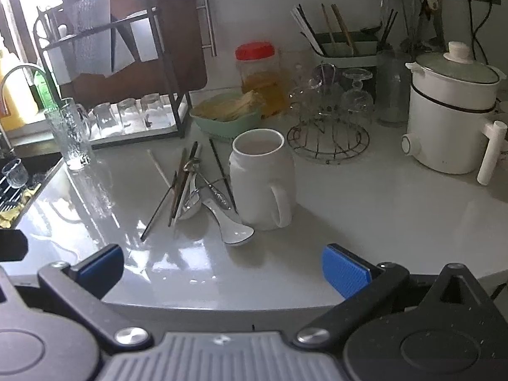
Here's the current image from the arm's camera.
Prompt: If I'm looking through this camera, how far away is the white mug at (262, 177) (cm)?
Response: That's 36.8 cm.

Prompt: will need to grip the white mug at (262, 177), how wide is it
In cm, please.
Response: Close to 8.4 cm.

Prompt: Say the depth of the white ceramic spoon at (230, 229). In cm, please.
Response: 42.5 cm from the camera.

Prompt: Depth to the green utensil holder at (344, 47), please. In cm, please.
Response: 61.1 cm, roughly.

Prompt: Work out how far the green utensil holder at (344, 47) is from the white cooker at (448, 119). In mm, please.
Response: Just about 311 mm.

